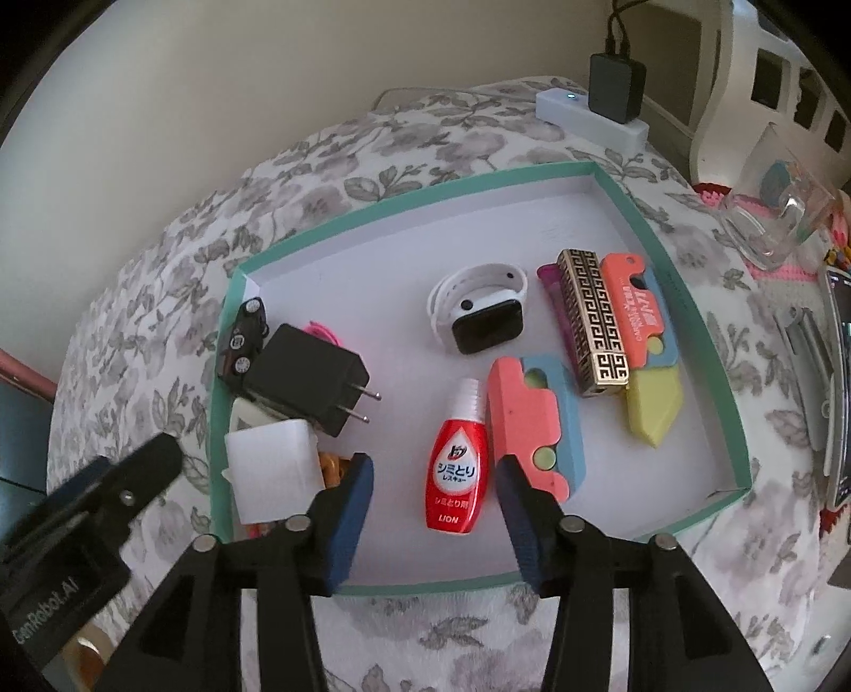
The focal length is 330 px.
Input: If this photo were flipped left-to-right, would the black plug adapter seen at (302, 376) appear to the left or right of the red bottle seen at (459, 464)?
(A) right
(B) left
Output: (A)
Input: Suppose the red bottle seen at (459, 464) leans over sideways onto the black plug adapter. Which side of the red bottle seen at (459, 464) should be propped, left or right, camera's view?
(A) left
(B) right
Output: (A)
